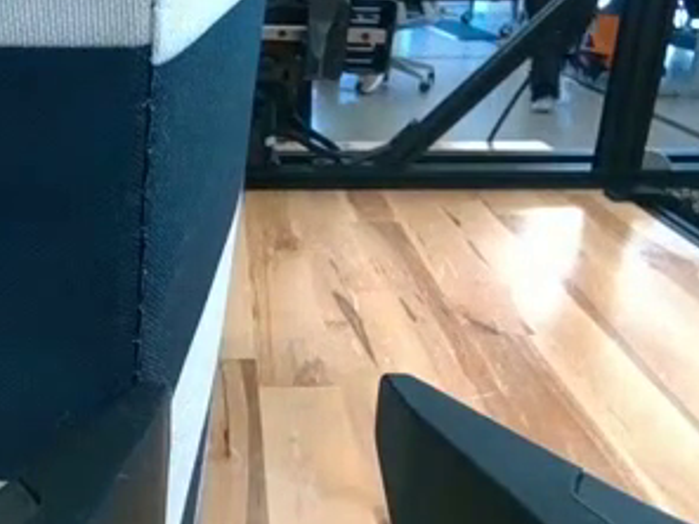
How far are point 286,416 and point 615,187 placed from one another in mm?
506

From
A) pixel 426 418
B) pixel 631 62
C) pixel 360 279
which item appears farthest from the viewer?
pixel 631 62

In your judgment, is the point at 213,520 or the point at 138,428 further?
the point at 213,520

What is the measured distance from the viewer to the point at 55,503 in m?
0.063

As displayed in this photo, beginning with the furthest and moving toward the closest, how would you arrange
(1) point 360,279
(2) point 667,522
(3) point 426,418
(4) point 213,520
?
1. (1) point 360,279
2. (4) point 213,520
3. (3) point 426,418
4. (2) point 667,522

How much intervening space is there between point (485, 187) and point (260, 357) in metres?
0.381

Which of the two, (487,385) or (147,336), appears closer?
(147,336)

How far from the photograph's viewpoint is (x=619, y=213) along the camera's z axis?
684 millimetres

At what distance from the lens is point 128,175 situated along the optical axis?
3.60 inches

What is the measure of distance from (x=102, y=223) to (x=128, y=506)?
0.130ft

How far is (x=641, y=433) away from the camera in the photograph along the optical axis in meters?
0.398

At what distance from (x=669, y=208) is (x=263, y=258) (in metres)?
0.419

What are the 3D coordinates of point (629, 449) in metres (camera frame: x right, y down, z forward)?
(0.128, 0.088, 0.384)

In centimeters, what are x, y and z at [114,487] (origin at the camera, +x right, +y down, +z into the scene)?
(-2.1, 2.0, 6.6)

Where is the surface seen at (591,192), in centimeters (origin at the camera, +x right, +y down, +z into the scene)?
(21.4, -6.3, 74.3)

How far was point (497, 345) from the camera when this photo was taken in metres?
0.458

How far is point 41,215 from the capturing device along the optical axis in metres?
0.091

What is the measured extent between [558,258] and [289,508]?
330 millimetres

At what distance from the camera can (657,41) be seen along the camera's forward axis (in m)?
0.732

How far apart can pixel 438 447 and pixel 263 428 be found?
29.1cm

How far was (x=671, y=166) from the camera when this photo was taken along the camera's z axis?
2.479 ft

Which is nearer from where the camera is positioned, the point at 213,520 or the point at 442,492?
the point at 442,492

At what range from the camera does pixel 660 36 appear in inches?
28.77
